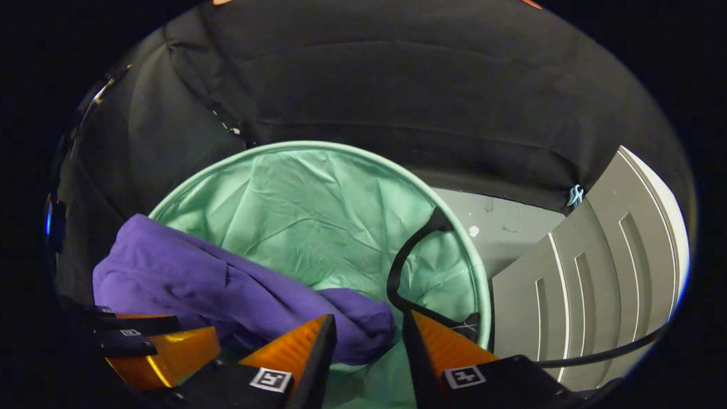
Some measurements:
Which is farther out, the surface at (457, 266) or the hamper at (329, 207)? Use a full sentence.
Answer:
Between the surface at (457, 266) and the hamper at (329, 207), the one lying at greater depth is the hamper at (329, 207).
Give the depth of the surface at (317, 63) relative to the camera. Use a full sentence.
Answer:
The distance from the camera to the surface at (317, 63) is 0.549 meters.
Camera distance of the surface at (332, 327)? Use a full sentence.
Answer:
The z-distance from the camera to the surface at (332, 327) is 0.122 meters.
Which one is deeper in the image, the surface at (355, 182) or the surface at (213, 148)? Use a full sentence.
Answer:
Of the surface at (213, 148) and the surface at (355, 182), the more remote from the camera is the surface at (213, 148).
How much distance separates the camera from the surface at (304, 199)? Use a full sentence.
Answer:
Relative to the camera, the surface at (304, 199) sits at a depth of 0.335 meters.
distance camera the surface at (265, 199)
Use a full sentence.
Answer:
As far as I can tell, the surface at (265, 199) is 0.314 meters from the camera.
